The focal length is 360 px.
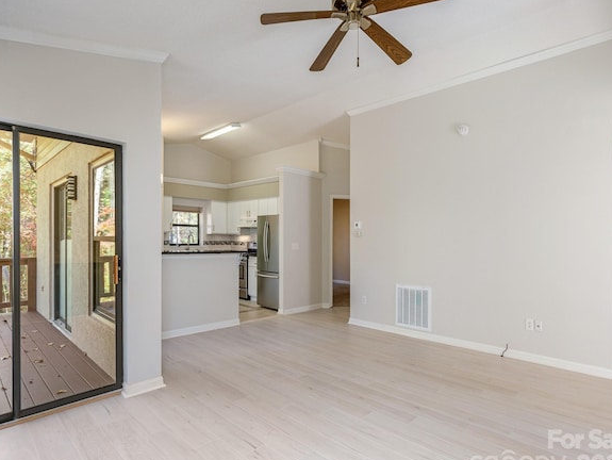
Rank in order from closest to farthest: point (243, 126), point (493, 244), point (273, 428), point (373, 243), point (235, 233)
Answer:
1. point (273, 428)
2. point (493, 244)
3. point (373, 243)
4. point (243, 126)
5. point (235, 233)

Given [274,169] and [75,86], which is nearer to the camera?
[75,86]

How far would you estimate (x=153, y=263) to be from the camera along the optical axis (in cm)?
317

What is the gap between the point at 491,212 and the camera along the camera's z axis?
394 centimetres

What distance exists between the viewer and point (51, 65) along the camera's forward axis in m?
2.72

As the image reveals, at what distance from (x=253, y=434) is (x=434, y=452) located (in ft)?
3.76

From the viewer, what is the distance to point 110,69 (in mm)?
2984

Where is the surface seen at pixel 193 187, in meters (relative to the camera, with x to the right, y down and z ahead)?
(-2.49, -0.93, 8.02)

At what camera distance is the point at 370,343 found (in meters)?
4.33

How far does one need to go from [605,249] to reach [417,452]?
2627 millimetres

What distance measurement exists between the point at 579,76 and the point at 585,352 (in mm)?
2648

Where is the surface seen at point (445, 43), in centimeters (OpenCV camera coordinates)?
(146, -194, 371)

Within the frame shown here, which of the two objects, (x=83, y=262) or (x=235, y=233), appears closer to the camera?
(x=83, y=262)

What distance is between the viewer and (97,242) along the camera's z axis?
10.5 feet

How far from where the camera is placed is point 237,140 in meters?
7.52

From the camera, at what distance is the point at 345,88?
4.93 meters

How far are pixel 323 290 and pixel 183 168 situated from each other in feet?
13.7

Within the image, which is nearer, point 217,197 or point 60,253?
point 60,253

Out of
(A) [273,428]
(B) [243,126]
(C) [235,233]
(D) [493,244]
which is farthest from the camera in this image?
(C) [235,233]

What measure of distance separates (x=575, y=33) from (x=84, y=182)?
465 centimetres

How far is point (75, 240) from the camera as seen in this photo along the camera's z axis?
126 inches

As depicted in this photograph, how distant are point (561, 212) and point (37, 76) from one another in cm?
463

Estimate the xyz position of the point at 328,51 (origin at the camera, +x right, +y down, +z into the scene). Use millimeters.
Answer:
(188, -1470, 2969)
